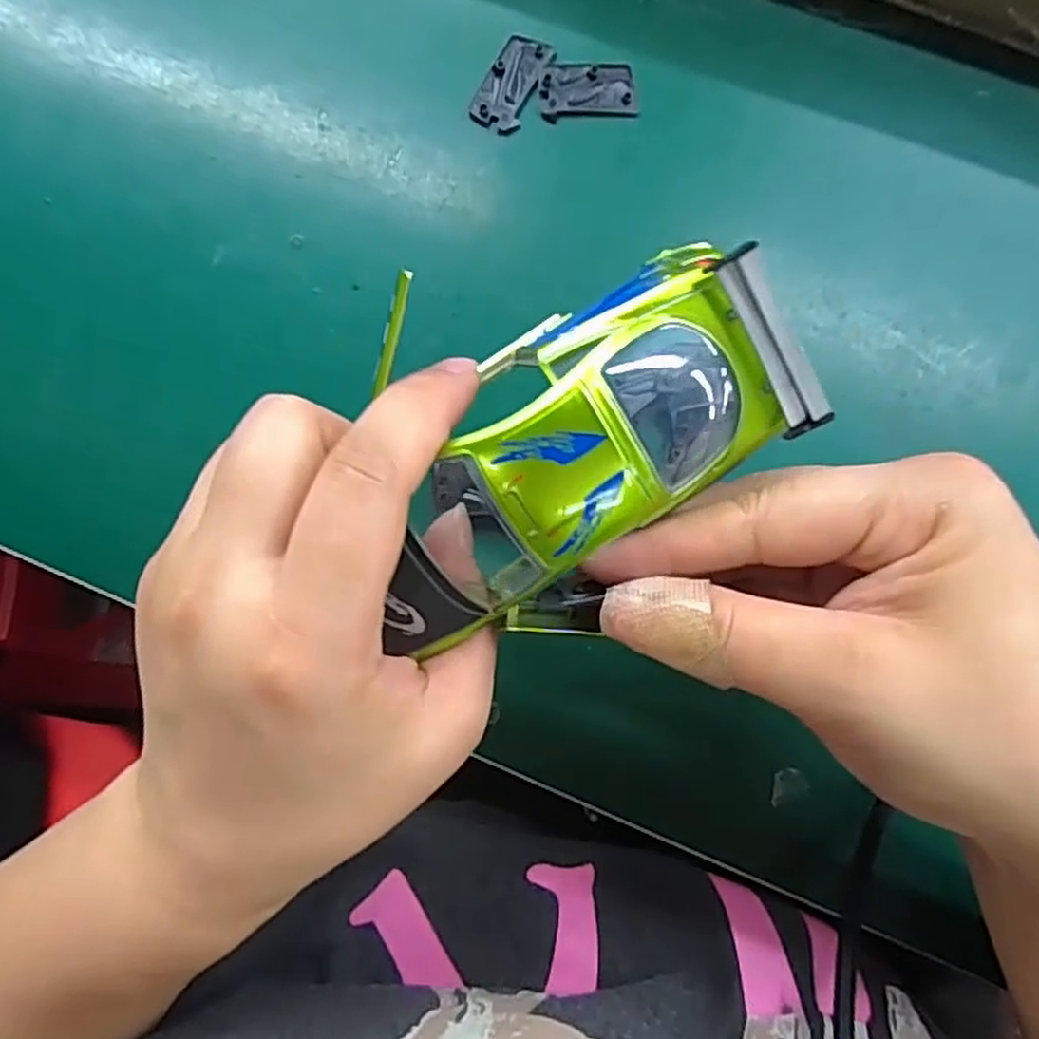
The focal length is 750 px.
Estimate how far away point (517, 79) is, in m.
0.257
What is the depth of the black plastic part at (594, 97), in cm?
25.9
